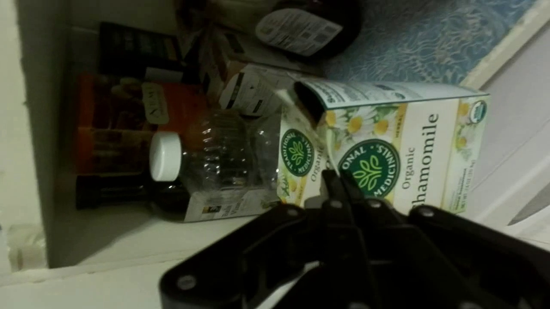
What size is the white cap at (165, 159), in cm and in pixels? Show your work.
Real size: about 4.0 cm
Edge pixels: (165, 131), (165, 181)
Size in pixels = 181 - 131 = 50 px
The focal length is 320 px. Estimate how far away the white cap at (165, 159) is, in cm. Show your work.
Depth = focal length * real size / size in pixels = 320 * 4.0 / 50 = 25.6 cm
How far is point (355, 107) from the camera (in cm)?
15.9
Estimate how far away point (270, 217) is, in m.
0.117
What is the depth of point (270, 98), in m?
0.371
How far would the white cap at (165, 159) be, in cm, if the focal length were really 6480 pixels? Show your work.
Depth = focal length * real size / size in pixels = 6480 * 4.0 / 50 = 518.4 cm
